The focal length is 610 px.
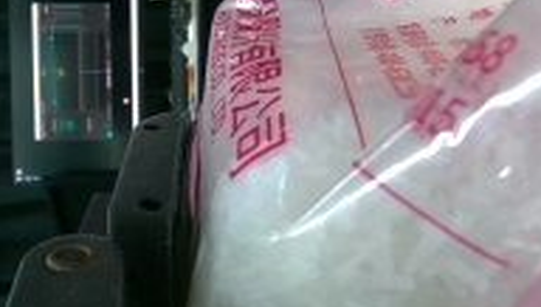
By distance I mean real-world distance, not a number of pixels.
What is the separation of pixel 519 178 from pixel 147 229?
0.05 metres

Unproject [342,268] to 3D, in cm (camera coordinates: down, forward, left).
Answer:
(1.3, 7.1, -0.8)

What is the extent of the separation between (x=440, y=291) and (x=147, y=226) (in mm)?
40

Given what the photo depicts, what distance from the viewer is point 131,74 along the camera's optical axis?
1688 millimetres

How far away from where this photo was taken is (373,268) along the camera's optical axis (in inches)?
2.74

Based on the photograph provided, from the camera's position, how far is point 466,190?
6.5 centimetres

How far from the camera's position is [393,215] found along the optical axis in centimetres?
6.9

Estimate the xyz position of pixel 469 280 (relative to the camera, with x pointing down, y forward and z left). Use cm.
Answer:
(1.3, 6.4, -2.0)

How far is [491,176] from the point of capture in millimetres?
64

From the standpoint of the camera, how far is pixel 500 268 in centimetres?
6.2

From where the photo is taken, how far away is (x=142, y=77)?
1678mm

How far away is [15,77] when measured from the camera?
1.67 m

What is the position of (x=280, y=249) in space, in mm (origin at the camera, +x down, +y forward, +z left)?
(12, 76, -1)

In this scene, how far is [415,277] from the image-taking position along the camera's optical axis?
0.07m

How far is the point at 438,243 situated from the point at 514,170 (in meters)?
0.01
